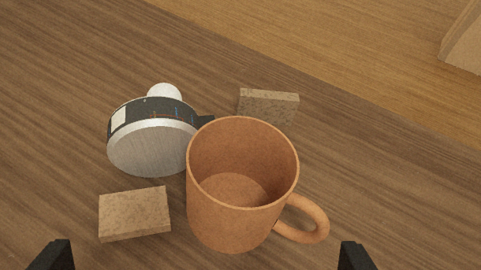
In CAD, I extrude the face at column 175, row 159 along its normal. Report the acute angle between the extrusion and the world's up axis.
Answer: Approx. 90°
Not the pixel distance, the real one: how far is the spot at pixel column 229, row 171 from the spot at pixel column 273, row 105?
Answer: Approx. 9 centimeters
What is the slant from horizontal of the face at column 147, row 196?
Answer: Approx. 0°
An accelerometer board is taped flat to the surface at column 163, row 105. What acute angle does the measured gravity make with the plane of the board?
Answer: Approx. 78°
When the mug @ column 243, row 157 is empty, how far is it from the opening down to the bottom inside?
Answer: Approx. 8 centimeters
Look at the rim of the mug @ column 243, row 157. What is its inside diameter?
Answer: Approx. 8 centimeters
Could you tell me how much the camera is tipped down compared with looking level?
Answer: Approx. 50°
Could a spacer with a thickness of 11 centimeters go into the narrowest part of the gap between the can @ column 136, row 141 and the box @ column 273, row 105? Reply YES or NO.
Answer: NO
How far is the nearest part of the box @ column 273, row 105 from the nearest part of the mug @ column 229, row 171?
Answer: Approx. 7 centimeters
